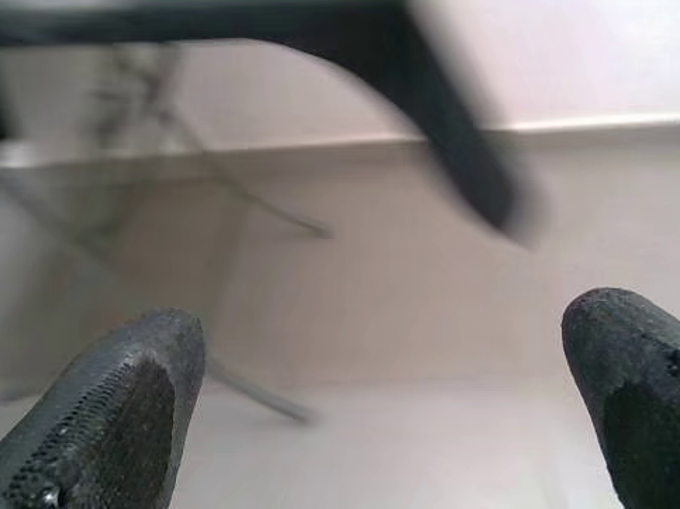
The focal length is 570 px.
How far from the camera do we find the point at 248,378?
886 millimetres

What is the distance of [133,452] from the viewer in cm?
7.1

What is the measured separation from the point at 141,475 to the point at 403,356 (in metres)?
0.847

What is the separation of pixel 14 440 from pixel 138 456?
1.5cm

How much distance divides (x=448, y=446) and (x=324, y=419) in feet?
0.599

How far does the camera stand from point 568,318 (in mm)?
102

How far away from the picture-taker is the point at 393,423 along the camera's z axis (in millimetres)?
837

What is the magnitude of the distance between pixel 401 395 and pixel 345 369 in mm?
96

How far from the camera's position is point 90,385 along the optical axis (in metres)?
0.070

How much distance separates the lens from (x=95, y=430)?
64 millimetres

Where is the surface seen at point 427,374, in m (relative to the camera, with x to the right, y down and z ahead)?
(0.134, 0.185, 0.878)

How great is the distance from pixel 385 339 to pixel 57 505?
876 millimetres

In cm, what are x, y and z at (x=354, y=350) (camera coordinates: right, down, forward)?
(2.2, 15.3, 90.9)

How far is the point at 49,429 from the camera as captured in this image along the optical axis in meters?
0.063

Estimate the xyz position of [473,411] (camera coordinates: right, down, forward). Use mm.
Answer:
(197, 231, 841)

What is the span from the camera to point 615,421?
8.1cm

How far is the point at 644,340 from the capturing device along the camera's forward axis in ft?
0.261
